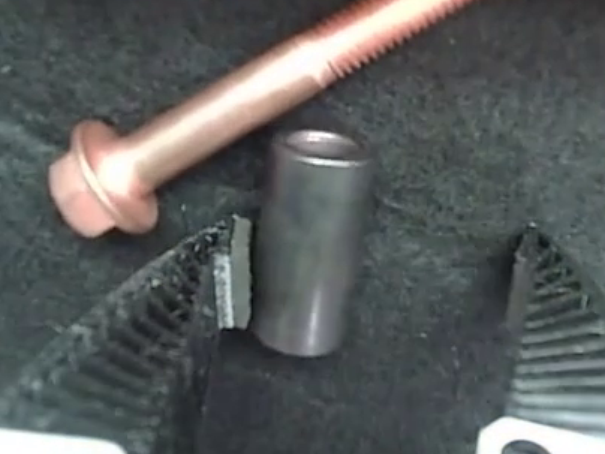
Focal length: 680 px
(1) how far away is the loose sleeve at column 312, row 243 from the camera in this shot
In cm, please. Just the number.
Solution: 12.6
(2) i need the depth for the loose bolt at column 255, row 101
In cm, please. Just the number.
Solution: 12.4
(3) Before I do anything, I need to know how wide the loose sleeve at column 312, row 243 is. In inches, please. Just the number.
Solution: 0.8
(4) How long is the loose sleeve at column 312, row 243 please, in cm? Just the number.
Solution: 4.3
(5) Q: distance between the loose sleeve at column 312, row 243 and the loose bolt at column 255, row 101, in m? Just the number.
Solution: 0.029
